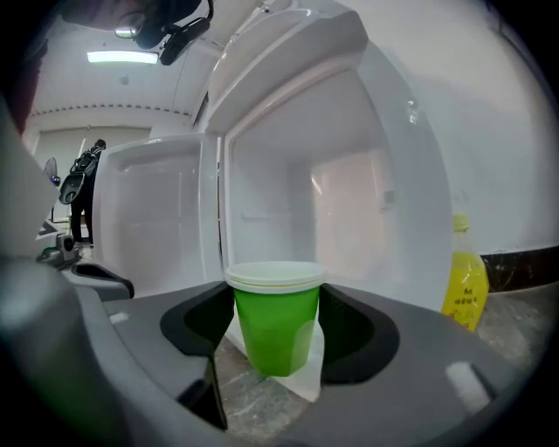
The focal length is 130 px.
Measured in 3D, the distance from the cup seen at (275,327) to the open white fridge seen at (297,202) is 276mm.
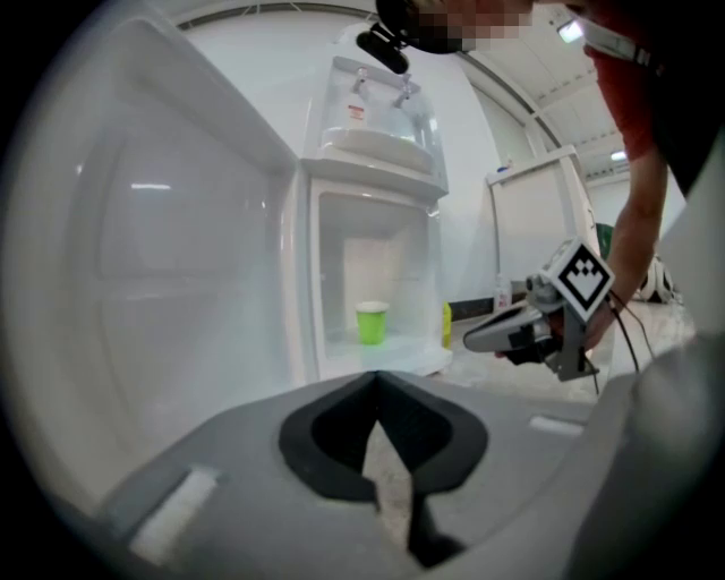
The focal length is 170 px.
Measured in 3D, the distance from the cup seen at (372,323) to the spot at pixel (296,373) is 164mm.
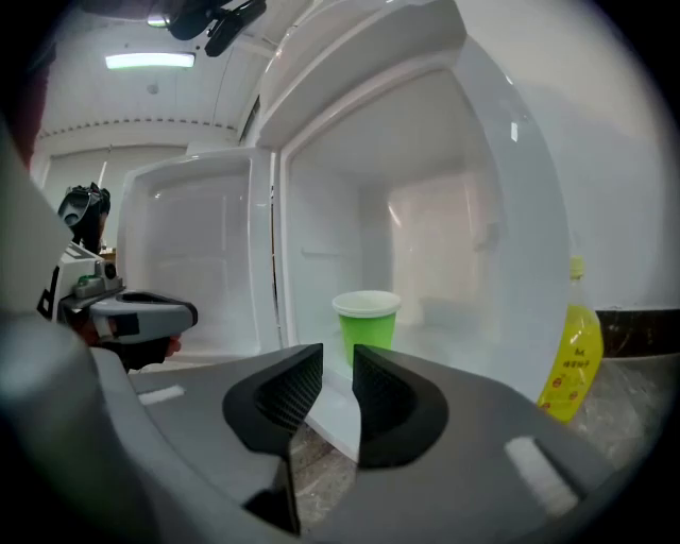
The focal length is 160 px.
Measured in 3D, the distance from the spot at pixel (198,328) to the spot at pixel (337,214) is 320mm.
